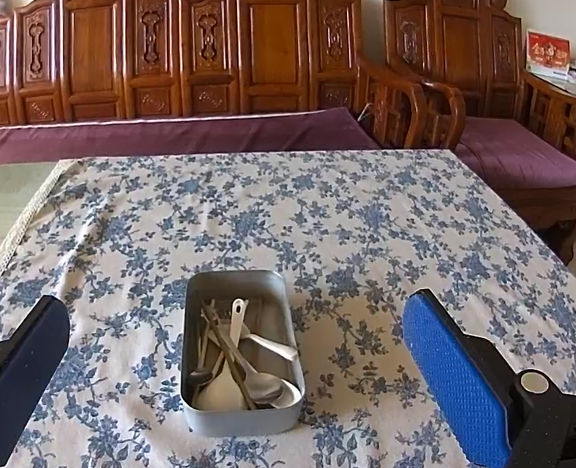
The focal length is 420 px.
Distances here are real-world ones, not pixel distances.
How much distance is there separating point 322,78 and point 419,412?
1.356m

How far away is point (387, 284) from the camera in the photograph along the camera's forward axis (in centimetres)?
60.9

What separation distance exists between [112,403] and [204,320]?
0.543 ft

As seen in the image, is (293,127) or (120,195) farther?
(293,127)

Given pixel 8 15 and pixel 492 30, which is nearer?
pixel 8 15

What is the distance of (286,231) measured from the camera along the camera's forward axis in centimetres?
70.6

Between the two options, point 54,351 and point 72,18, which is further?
point 72,18

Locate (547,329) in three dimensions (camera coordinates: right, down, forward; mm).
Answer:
(385, 152, 521)

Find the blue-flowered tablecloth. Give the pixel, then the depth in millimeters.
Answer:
[306,234], 702 millimeters

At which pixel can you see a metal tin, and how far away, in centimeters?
(218,417), 36.8 centimeters

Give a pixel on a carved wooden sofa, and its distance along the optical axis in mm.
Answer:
[171,72], 1434 mm

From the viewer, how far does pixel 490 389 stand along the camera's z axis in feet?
0.255

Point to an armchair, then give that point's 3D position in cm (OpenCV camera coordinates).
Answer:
(496, 99), at (94.8, -56.3, 162.7)

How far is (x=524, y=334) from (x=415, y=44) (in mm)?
1364

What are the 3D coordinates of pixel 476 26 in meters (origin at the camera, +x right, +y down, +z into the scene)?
(0.842, -0.855, 1.506)

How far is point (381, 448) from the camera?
39.1 centimetres

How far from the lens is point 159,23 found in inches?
53.66

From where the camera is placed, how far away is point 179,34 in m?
1.387

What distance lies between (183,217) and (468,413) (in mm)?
682

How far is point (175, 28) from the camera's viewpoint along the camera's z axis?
4.526 ft

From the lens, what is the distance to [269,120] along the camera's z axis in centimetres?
145.9
